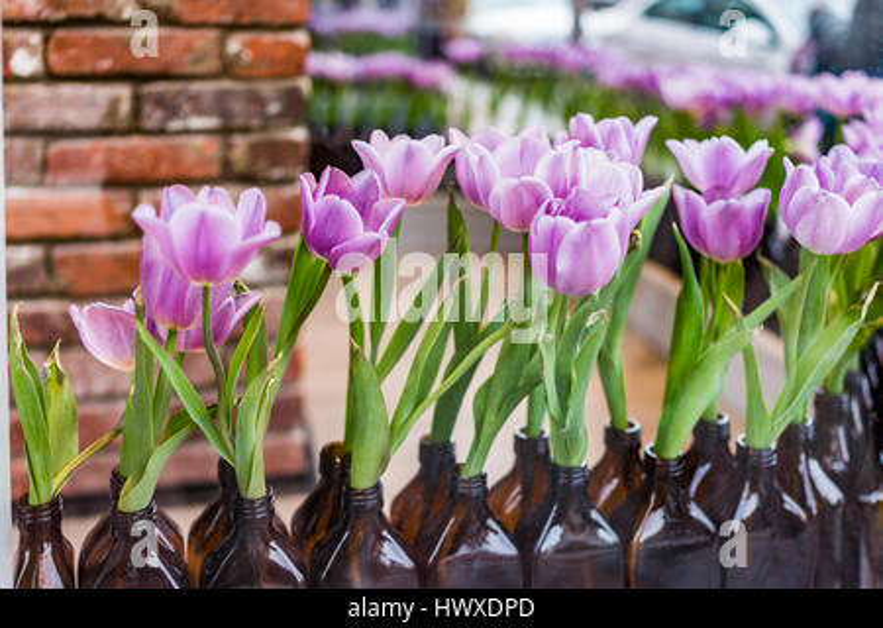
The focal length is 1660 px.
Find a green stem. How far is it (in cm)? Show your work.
Location: (216, 366)
Opposite edges: (203, 287), (232, 448)
Size in the image = √((232 − 203)² + (448 − 287)²) = 164 px
Physical size ≈ 9.4 cm
Distance from the camera = focal length × physical size / size in the image = 1660 × 9.4 / 164 = 95.1 cm
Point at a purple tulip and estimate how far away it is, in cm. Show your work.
Location: (208, 232)
Opposite edges: (142, 228), (279, 232)
Size in the image = √((279 − 142)² + (232 − 228)²) = 137 px
Physical size ≈ 7.3 cm
Distance from the camera = focal length × physical size / size in the image = 1660 × 7.3 / 137 = 88.5 cm
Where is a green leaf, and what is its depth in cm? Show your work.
Location: (30, 417)
Opposite edges: (14, 311), (44, 503)
Size in the image = √((44 − 14)² + (503 − 311)²) = 194 px
Physical size ≈ 11.0 cm
Distance from the camera = focal length × physical size / size in the image = 1660 × 11.0 / 194 = 94.1 cm
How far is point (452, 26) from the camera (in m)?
1.30
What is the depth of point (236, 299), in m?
0.97
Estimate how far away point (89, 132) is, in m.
1.13
